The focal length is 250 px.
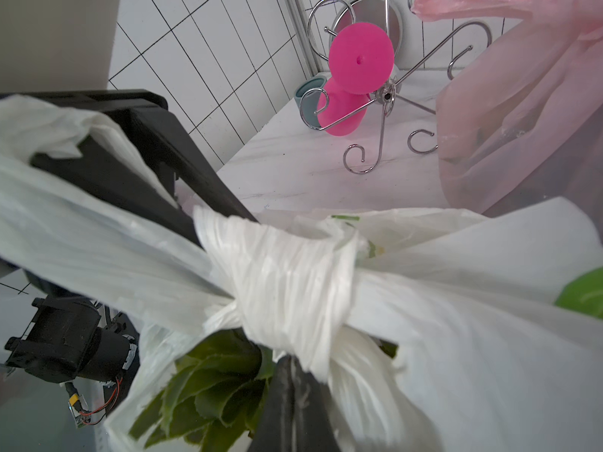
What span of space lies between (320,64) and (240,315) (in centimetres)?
82.6

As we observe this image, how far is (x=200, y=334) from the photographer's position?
87 millimetres

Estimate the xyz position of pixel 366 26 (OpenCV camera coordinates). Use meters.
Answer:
(0.076, -0.220, 0.301)

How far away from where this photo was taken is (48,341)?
0.956 feet

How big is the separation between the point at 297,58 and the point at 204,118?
1.093 ft

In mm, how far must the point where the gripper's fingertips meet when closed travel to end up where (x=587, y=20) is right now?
249

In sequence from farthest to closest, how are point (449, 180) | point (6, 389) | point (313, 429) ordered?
1. point (6, 389)
2. point (449, 180)
3. point (313, 429)

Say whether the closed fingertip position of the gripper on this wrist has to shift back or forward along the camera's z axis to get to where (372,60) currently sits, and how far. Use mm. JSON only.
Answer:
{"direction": "forward", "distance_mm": 213}

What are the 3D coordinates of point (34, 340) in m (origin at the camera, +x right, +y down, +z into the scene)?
(-0.313, 0.126, 0.285)

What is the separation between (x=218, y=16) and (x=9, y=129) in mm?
692

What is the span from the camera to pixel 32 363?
0.948 feet

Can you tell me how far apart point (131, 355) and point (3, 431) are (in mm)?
298

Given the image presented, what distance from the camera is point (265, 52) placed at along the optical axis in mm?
688

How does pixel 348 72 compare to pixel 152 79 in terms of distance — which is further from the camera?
pixel 152 79

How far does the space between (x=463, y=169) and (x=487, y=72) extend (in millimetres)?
87

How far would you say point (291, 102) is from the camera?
735 mm

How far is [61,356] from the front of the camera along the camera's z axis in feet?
0.961

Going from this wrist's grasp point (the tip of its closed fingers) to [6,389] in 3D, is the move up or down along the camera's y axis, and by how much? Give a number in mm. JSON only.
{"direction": "down", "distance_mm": 252}

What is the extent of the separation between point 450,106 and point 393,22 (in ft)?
1.124

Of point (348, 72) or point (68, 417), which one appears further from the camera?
point (68, 417)

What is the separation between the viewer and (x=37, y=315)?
29.8cm

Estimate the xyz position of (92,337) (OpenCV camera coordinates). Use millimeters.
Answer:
(-280, 139, 329)

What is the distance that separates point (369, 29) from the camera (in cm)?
30.2

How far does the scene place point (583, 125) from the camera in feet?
0.583

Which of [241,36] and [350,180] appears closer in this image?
[350,180]

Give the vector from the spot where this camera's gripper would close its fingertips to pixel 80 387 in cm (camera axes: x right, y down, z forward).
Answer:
(-34.9, 18.8, 29.4)

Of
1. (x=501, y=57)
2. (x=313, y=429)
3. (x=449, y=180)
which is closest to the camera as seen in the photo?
(x=313, y=429)
